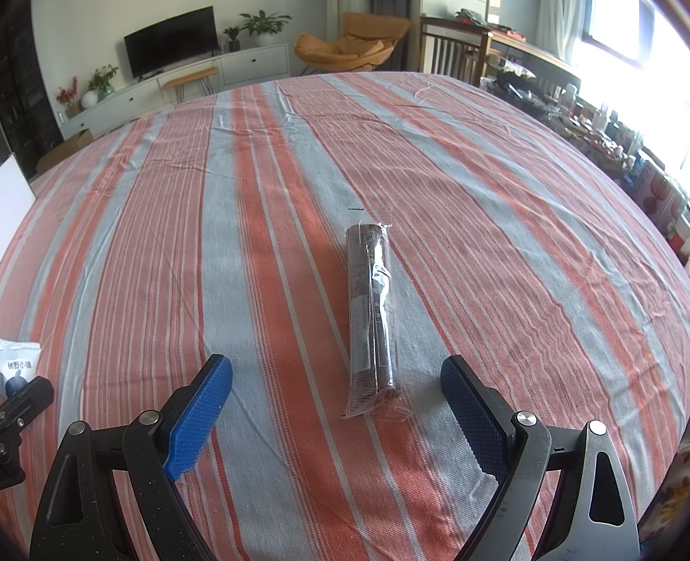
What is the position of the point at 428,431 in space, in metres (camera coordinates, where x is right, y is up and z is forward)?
(0.034, -0.061, 0.100)

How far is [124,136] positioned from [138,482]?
50.9cm

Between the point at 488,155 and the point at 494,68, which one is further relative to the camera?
the point at 494,68

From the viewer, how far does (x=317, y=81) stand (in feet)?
1.330

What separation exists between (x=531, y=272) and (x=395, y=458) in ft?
0.445

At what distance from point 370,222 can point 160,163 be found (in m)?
0.236

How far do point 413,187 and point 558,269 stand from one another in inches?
4.78

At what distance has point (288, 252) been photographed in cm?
15.7

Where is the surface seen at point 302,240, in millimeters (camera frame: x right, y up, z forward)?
(-25, 23, 163)

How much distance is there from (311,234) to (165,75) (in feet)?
9.105

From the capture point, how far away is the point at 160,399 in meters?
0.103

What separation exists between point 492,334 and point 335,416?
0.085 meters

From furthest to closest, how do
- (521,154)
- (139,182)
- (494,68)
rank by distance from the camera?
(494,68), (521,154), (139,182)

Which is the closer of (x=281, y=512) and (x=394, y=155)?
(x=281, y=512)

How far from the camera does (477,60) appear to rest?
1.256 meters

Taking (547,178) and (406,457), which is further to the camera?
(547,178)

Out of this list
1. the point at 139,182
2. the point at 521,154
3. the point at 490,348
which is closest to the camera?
the point at 490,348

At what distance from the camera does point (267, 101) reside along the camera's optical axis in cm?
33.7

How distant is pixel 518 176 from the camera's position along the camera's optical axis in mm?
224

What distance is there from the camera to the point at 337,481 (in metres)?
0.088

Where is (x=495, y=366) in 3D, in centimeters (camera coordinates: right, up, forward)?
(7.1, -4.0, 11.7)

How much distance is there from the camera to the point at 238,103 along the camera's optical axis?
33.9 centimetres

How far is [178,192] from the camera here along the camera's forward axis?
0.200m
